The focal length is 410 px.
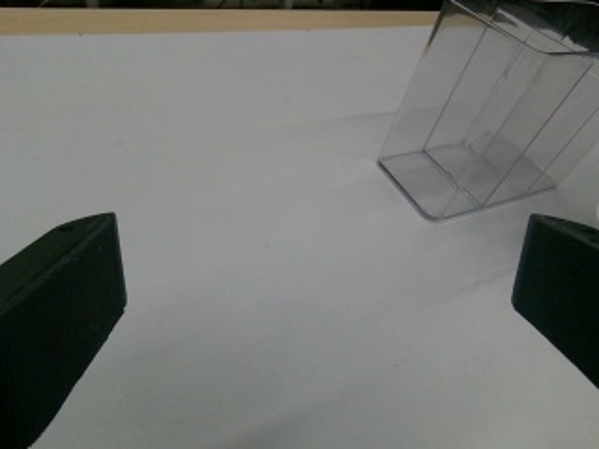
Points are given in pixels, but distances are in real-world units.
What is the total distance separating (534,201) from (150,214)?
0.242 m

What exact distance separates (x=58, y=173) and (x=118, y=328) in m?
0.096

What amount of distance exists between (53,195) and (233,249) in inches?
3.55

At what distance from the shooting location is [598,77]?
7.61 inches

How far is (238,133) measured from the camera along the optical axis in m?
0.256

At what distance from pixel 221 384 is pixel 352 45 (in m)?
0.338

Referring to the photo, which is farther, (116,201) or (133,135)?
(133,135)

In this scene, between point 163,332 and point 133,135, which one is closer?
point 163,332

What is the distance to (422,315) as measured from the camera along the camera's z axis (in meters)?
0.190

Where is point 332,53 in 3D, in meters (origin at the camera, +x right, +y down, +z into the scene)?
(0.029, -0.153, 0.363)

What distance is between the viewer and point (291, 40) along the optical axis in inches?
14.45

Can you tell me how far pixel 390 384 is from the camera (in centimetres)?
16.3

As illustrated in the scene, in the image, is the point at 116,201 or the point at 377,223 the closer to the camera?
the point at 116,201

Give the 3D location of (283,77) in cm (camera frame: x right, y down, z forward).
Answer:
(-1.3, -11.4, 31.5)

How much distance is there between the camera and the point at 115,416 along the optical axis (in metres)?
0.134

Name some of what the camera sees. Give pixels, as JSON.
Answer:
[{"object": "clear box", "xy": [502, 113]}]

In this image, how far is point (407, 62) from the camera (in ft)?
1.260

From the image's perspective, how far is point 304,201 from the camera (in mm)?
226
